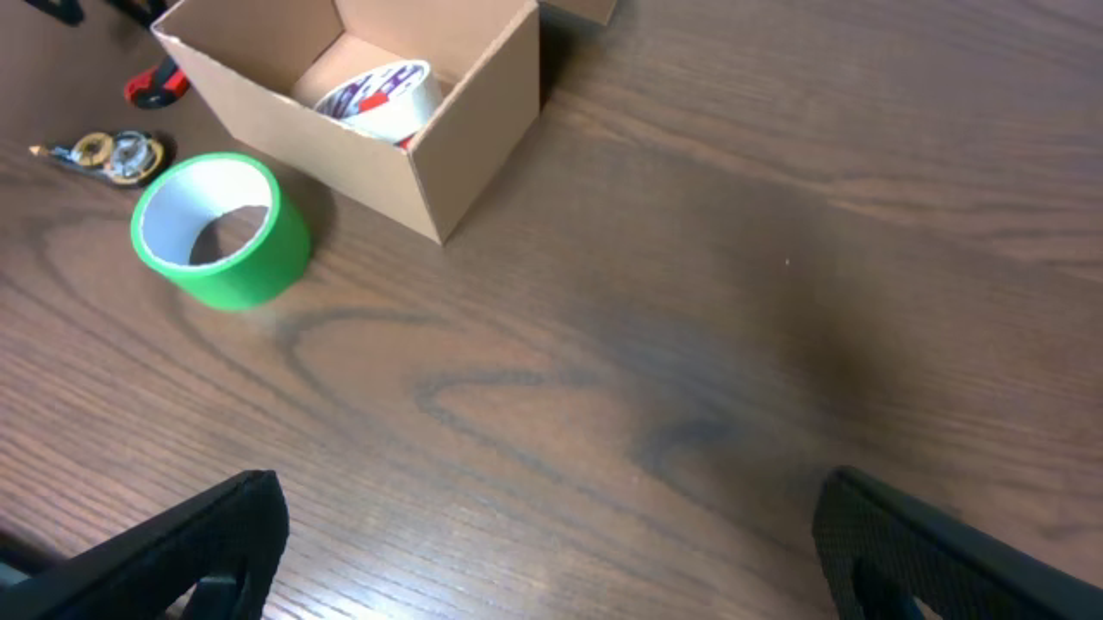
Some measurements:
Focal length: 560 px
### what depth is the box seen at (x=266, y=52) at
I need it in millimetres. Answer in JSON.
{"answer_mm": 400}

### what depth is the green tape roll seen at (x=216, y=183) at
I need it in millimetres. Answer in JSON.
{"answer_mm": 366}

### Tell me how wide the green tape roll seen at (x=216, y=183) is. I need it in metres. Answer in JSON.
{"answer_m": 0.08}

